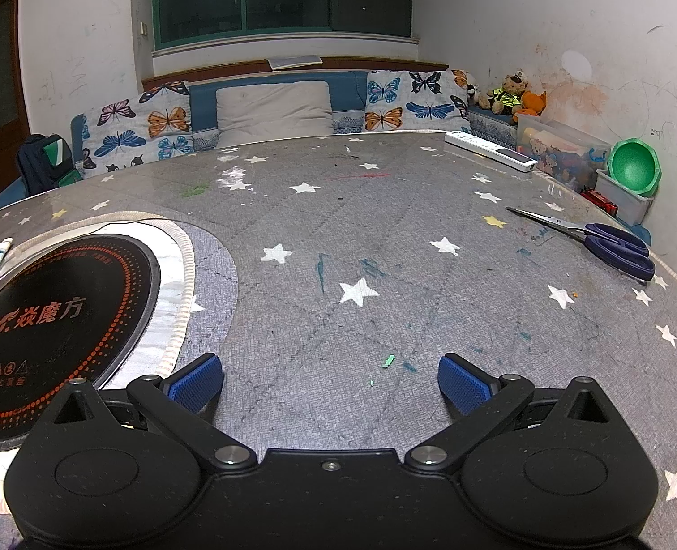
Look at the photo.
Q: What is the depth value of the spot at pixel [390, 339] (cm)?
A: 18
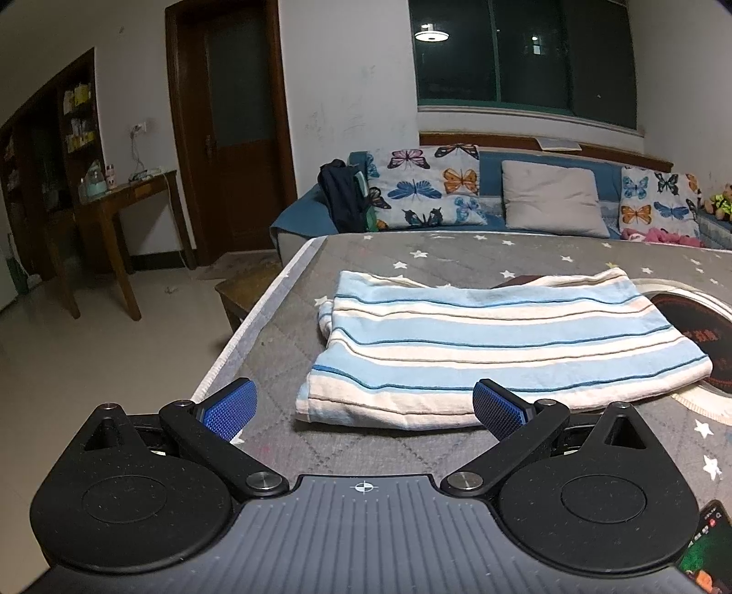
Q: What is the depth value of the spot at pixel [627, 294] (cm)?
A: 34
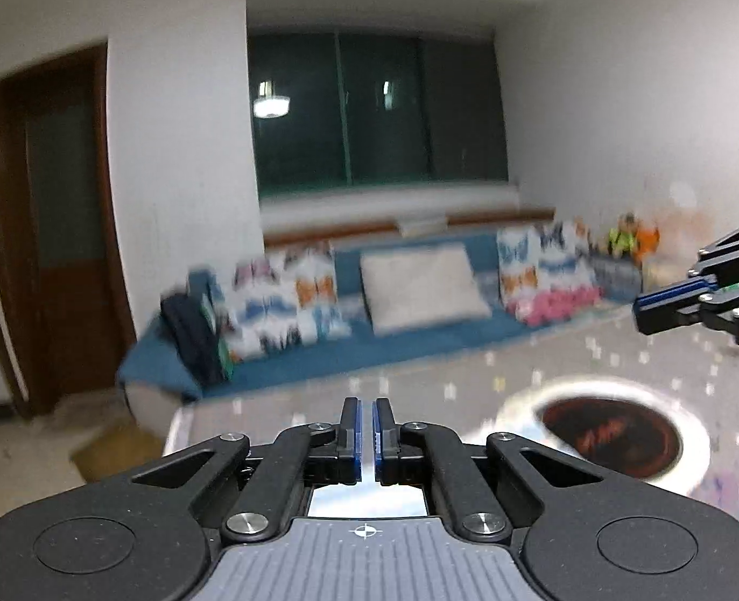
Q: What is the depth value of the spot at pixel [619, 99] (cm)?
A: 192
